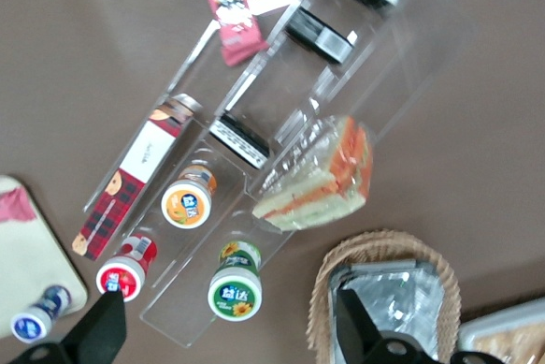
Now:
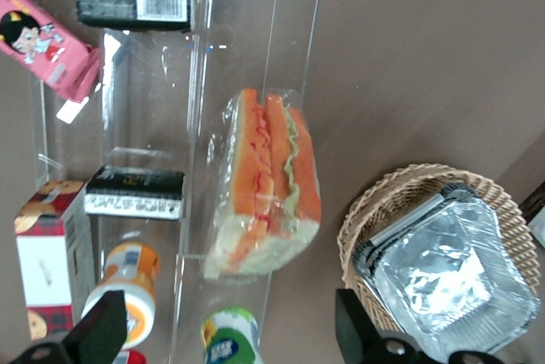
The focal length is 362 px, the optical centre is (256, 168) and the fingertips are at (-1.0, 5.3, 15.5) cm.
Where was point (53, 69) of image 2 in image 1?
[232, 36]
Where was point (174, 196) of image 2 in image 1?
[264, 153]
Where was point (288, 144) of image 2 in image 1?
[361, 158]
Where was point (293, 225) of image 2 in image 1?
[352, 194]
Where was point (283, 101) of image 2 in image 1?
[366, 136]
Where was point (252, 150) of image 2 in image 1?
[342, 149]
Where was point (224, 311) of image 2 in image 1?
[247, 243]
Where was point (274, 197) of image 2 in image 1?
[350, 175]
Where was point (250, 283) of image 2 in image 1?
[276, 233]
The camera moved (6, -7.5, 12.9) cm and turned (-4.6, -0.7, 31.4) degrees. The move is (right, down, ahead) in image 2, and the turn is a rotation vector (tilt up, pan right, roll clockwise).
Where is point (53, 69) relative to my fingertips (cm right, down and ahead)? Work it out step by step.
In image 1: (232, 36)
Lens distortion: small
With the camera's turn undone = (232, 36) rotated by (4.6, 0.7, -31.4) degrees = (161, 36)
Disparity in x = 161 − 53 = 108 px
Pixels from centre = 161 − 256 = -95 px
Depth = (focal length × move right − pixels from centre × move ahead) ÷ disparity = (362 × 6 − (-95) × 12.9) ÷ 108 = (2172 − (-1225.5)) ÷ 108 = 3397.5 ÷ 108 = 31.5 cm
Right of the camera ≈ -17.9 cm
Down from the camera ≈ -8.7 cm
From the fingertips = (right, down, depth) − fingertips = (-17.9, -8.7, 31.5) − (-1.0, 5.3, 15.5) = (-16.9, -14.0, 16.0) cm
Is that point where the fingertips would close? no
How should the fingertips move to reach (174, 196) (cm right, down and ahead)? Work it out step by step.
In image 1: (264, 153)
Lens distortion: small
With the camera's turn undone = (264, 153) rotated by (4.6, 0.7, -31.4) degrees = (251, 122)
Disparity in x = 251 − 174 = 77 px
Pixels from centre = 251 − 256 = -5 px
Depth = (focal length × move right − pixels from centre × move ahead) ÷ disparity = (362 × 6 − (-5) × 12.9) ÷ 77 = (2172 − (-64.5)) ÷ 77 = 2236.5 ÷ 77 = 29.0 cm
Right of the camera = (x − centre x) × depth ÷ focal length = (174 − 256) × 29.0 ÷ 362 = -6.6 cm
Down from the camera = (y − centre y) × depth ÷ focal length = (196 − 168) × 29.0 ÷ 362 = 2.2 cm
From the fingertips = (right, down, depth) − fingertips = (-6.6, 2.2, 29.0) − (-1.0, 5.3, 15.5) = (-5.6, -3.1, 13.5) cm
Is that point where the fingertips would close? no
